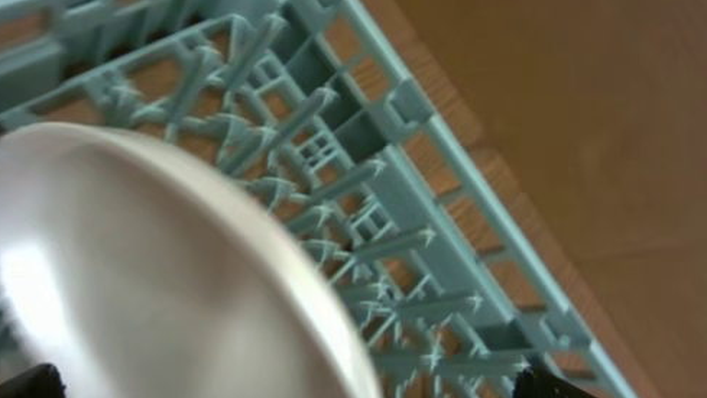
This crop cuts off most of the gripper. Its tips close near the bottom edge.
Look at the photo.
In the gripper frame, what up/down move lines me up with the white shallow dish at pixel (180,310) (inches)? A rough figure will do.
It's 1 inch down.
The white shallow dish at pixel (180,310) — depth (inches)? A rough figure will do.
It's 7 inches away.
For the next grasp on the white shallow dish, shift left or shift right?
Easy: left.
